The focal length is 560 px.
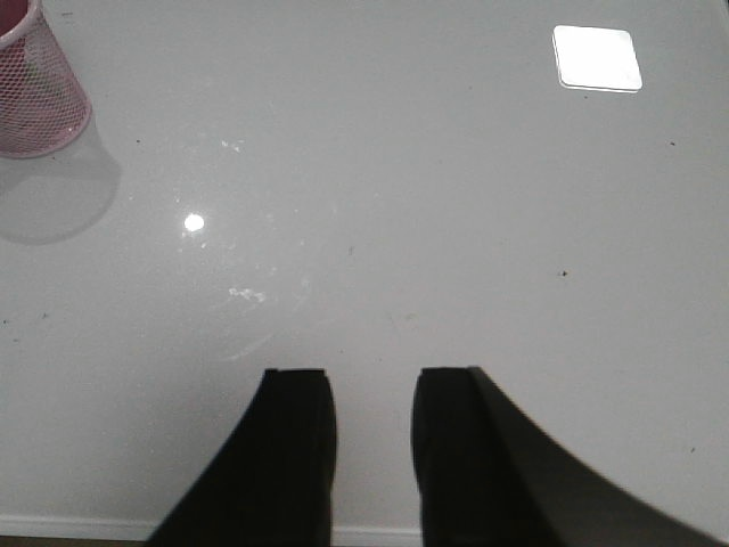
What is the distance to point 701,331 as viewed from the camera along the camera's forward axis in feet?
1.256

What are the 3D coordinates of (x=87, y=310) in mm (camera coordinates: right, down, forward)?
(-175, 32, 362)

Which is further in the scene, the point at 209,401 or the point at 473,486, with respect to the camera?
the point at 209,401

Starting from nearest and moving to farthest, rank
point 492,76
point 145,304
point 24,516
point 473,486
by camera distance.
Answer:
point 473,486
point 24,516
point 145,304
point 492,76

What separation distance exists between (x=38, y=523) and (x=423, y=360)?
0.770 ft

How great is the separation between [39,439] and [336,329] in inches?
7.20

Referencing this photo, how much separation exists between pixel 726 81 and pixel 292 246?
0.410m

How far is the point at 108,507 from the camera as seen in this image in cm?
31.1

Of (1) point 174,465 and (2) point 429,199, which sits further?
(2) point 429,199

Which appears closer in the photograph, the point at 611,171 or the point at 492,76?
the point at 611,171

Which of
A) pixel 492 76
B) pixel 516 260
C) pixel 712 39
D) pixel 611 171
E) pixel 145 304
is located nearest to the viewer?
pixel 145 304

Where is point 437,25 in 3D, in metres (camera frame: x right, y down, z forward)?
(0.069, -0.210, 0.506)

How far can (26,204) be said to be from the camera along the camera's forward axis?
39.5 centimetres

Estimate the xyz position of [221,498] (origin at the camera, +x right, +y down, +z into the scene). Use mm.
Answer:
(-18, 31, 73)

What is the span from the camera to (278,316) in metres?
0.368

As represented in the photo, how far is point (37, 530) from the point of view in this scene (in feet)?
0.995

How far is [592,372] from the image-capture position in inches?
14.34

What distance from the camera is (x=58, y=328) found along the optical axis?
13.99 inches

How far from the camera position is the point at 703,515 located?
0.328 meters

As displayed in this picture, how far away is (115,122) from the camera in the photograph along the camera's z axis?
1.421 ft

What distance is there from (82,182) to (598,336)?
37.5cm

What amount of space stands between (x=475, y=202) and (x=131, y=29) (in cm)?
32.5

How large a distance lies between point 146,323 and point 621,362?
0.308 meters
